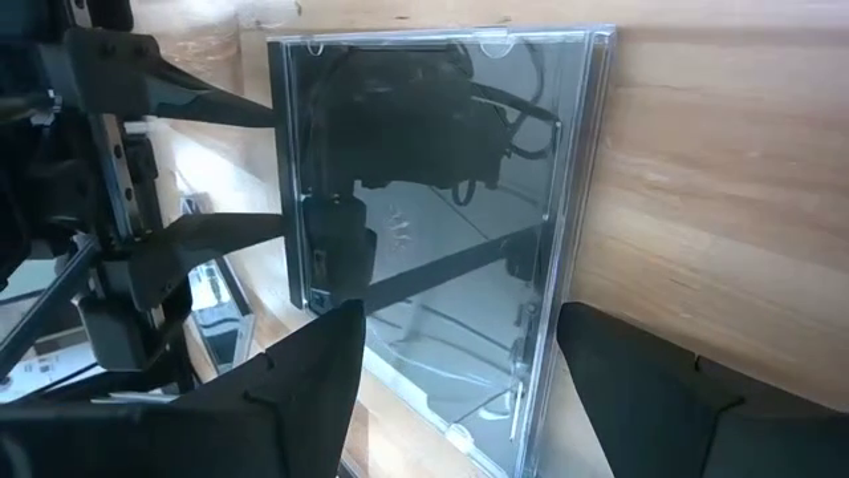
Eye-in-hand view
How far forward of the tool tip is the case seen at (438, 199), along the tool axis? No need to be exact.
4 centimeters

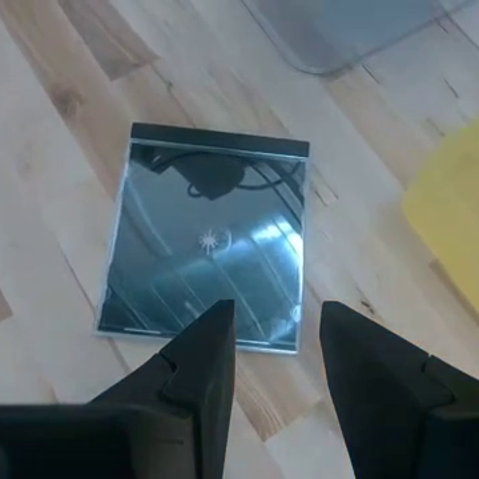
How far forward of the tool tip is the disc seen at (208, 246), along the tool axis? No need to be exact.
17 centimeters

